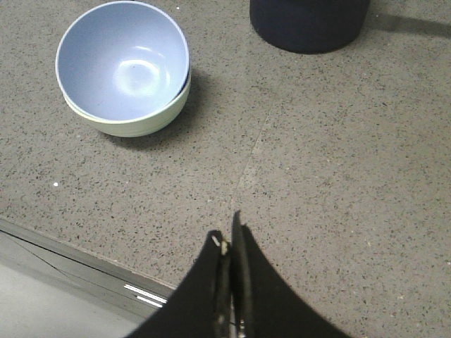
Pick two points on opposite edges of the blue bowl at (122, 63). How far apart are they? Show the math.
True span ≈ 13.2 cm
Opposite edges: (56, 60), (188, 60)
Apparent span = 188 - 56 = 132 px
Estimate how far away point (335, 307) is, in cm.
28.5
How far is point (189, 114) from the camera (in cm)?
40.5
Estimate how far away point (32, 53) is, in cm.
47.5
